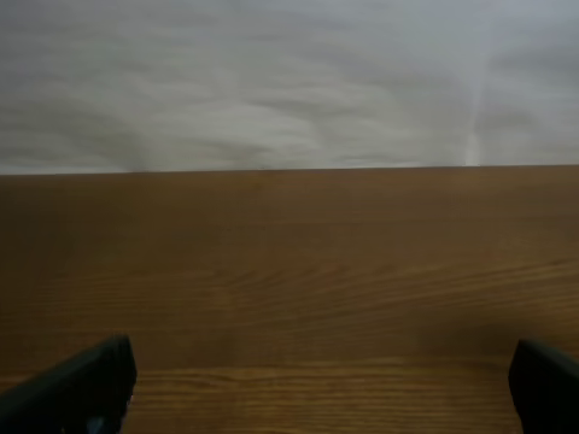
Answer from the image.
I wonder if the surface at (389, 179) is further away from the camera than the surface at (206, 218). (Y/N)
Y
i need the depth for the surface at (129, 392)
101 millimeters
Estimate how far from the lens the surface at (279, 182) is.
607 millimeters
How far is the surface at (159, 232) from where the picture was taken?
497 millimeters
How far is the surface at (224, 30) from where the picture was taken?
549 millimeters
